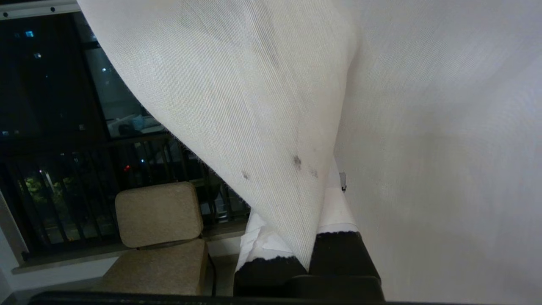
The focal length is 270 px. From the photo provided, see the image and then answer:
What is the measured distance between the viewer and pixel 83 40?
1753 millimetres

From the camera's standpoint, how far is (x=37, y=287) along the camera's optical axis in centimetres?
205.7

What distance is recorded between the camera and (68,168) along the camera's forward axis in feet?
6.47

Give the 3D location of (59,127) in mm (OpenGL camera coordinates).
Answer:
(-1505, 195, -1885)

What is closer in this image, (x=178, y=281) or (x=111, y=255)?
(x=178, y=281)

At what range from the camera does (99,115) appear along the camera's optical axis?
74.62 inches

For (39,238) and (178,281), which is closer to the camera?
(178,281)

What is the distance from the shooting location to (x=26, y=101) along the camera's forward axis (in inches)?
71.28

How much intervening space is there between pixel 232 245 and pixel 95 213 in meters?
1.10

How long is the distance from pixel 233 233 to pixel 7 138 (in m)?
1.73

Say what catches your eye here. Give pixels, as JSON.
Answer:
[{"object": "curtains", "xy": [254, 105]}]

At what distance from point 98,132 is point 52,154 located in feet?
1.22

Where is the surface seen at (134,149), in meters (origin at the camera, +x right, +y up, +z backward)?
(-1.028, 0.038, -1.994)

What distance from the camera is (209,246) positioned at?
215.9cm

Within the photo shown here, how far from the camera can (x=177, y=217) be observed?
74.57 inches

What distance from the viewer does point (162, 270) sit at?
1.64 metres

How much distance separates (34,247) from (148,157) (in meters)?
1.15
